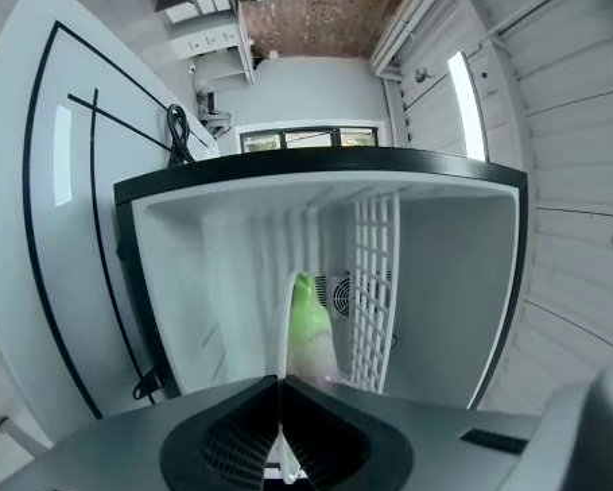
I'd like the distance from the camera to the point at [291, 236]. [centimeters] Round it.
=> It's 39 centimeters away.
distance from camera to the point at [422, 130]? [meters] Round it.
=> About 2.67 meters from the camera.
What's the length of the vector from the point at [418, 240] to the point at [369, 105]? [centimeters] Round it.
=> Roughly 345 centimeters.
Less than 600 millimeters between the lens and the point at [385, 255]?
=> yes
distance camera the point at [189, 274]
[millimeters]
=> Roughly 232 millimeters from the viewpoint.
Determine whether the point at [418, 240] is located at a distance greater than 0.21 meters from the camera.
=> yes
